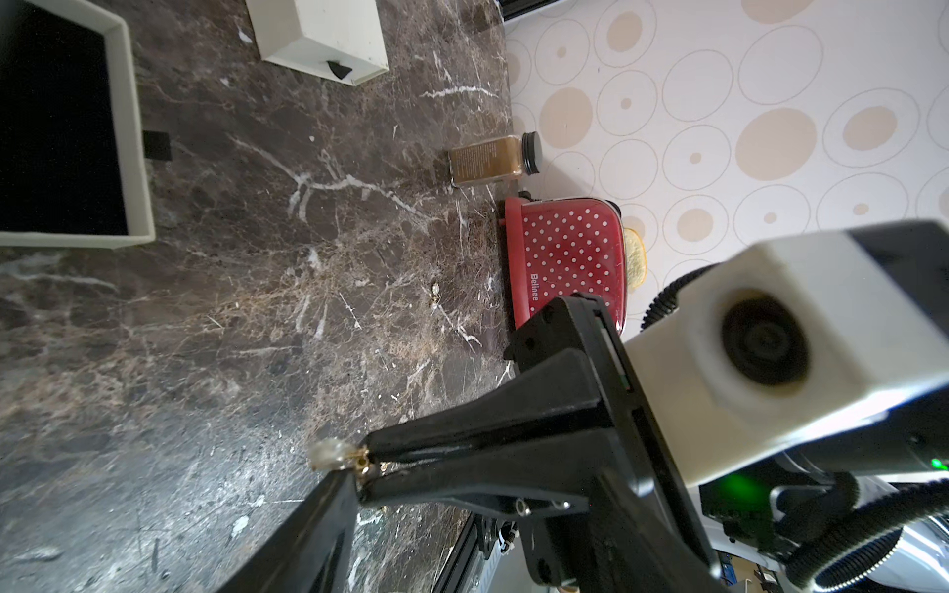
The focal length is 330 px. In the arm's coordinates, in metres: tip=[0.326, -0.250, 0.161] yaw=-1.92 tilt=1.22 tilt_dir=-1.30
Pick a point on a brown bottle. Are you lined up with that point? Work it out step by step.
Brown bottle: at (502, 159)
Going straight down, the gripper lands at: (449, 480)
Offset right in the picture ≈ 0.250 m
Offset up in the picture ≈ 0.224 m
Picture right, in the arm's axes = (cos(yaw), sin(yaw)) = (cos(-1.92), sin(-1.92)) = (-0.342, -0.940)
Picture up, in the arm's axes = (-sin(yaw), cos(yaw)) = (0.940, -0.342)
Move = offset right × picture right + offset up × picture up = 0.250 × (-0.342, -0.940) + 0.224 × (0.940, -0.342) = (0.125, -0.312) m
Target = tip + move = (0.326, -0.250) + (0.125, -0.312) = (0.451, -0.562) m
Distance to move = √(0.125² + (-0.312)²) = 0.336 m
Lined up (within 0.02 m)? 0.336 ≥ 0.02, so no
